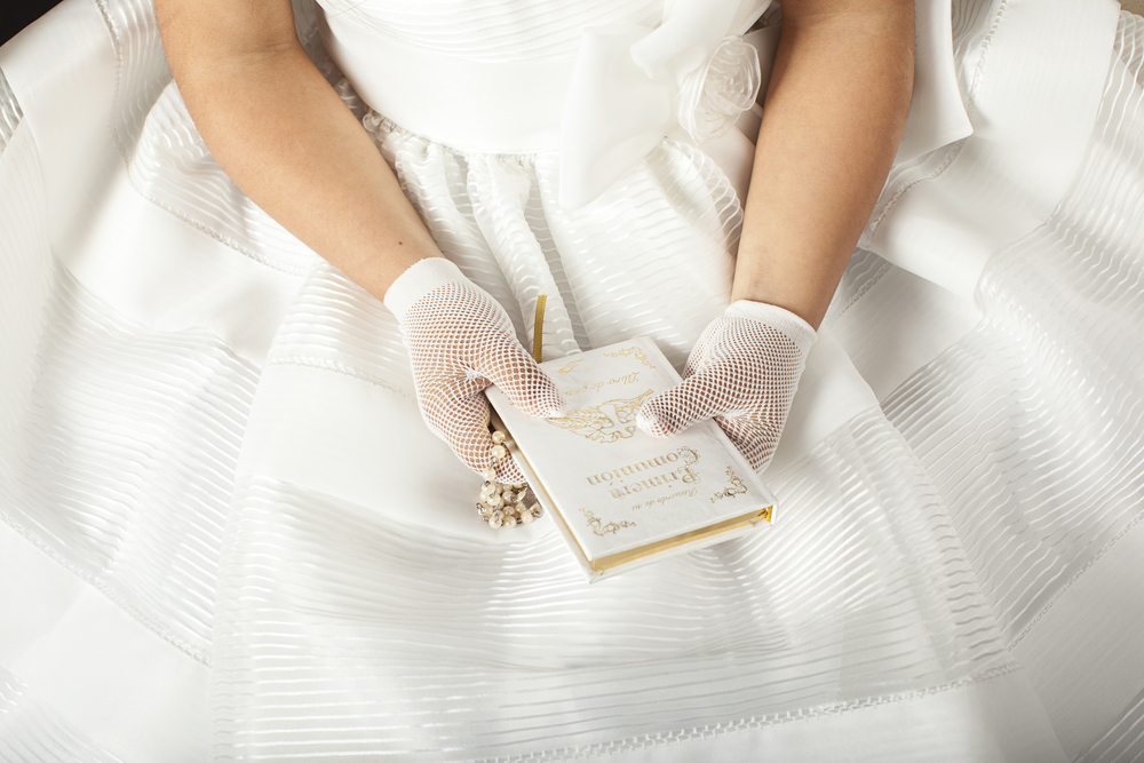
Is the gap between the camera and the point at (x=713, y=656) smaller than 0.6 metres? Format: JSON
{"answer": true}
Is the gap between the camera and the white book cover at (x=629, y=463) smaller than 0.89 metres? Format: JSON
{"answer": true}
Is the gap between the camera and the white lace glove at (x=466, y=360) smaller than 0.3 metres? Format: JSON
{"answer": false}
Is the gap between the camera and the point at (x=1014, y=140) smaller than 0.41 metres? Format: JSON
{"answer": false}
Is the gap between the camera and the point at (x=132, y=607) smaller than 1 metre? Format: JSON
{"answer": true}
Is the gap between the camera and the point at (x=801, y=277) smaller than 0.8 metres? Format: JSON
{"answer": true}
